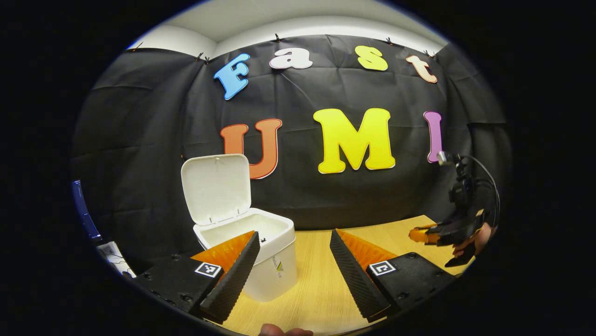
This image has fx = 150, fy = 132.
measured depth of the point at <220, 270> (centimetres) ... 6.2
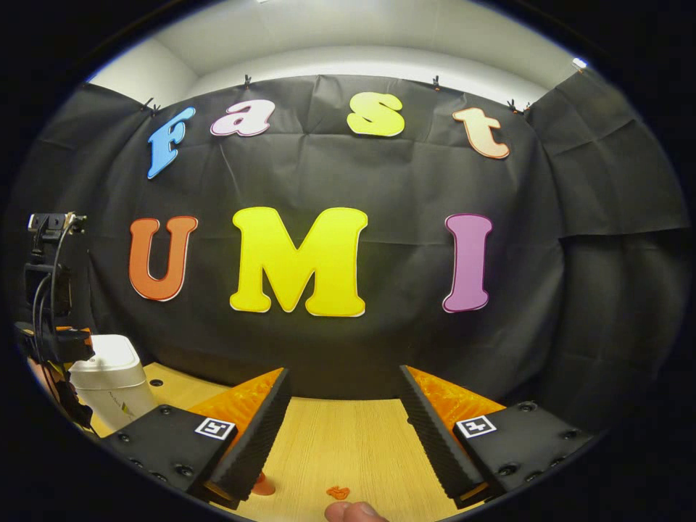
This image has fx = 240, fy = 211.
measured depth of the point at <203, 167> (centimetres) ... 58.6
